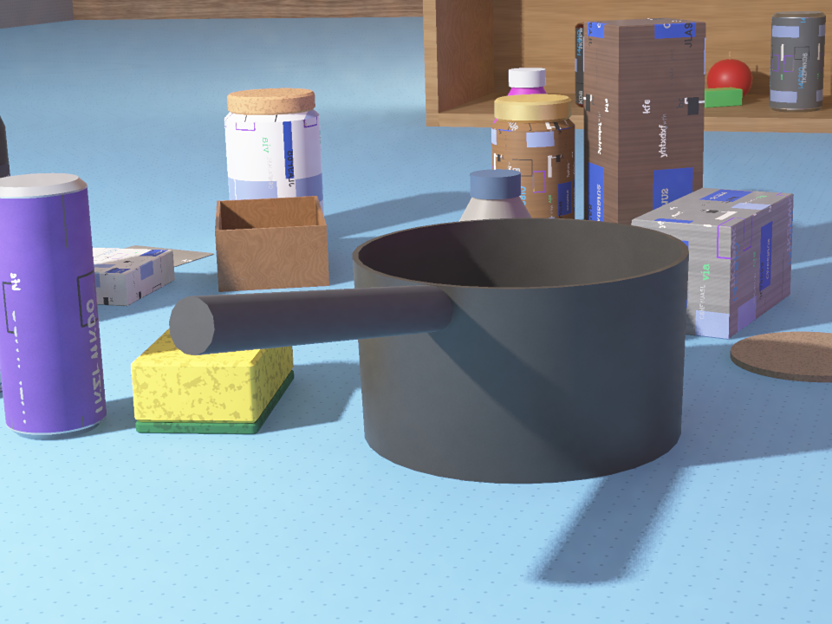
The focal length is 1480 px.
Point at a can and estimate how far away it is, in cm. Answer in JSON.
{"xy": [48, 308], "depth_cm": 75.9}
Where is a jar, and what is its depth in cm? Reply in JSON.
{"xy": [273, 145], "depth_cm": 121.6}
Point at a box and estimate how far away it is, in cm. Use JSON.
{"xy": [730, 254], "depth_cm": 91.4}
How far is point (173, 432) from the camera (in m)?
0.78
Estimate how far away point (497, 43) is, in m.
2.19
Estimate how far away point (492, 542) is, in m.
0.63
